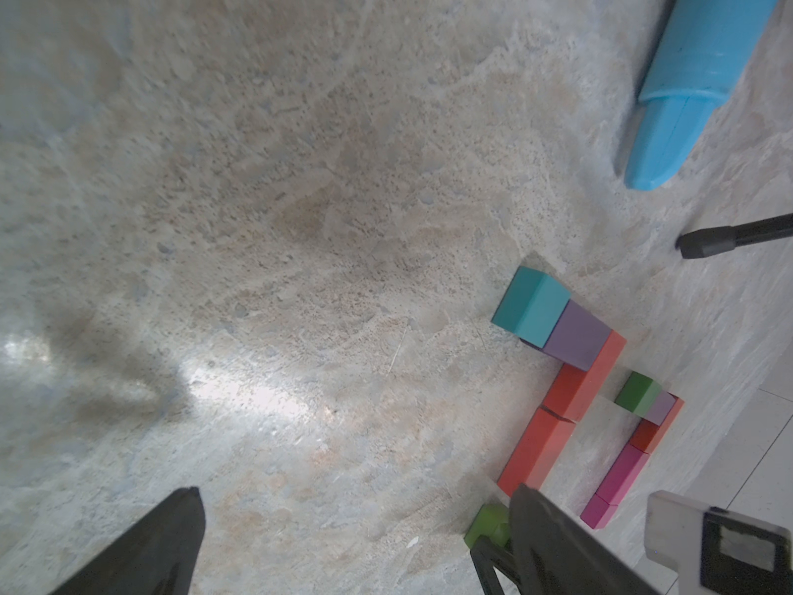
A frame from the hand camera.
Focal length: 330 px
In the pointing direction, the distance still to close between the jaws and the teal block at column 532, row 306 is 7.7 cm.
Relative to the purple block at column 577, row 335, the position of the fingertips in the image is lower.
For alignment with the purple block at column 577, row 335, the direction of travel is right.
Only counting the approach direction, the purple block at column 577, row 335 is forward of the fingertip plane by 9.5 cm.
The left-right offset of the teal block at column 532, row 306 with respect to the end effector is 8.1 cm to the right.
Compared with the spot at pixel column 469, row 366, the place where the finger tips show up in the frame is lower.
